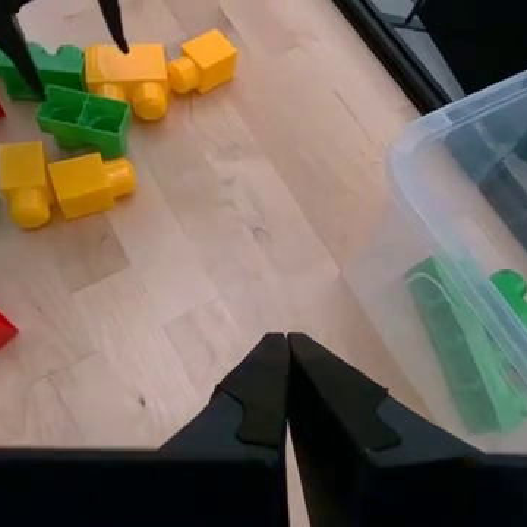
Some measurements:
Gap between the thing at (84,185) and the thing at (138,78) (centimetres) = 5.1
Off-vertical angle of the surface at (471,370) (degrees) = 4
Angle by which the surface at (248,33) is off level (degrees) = 0
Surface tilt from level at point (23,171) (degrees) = 1
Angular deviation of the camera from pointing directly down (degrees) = 24
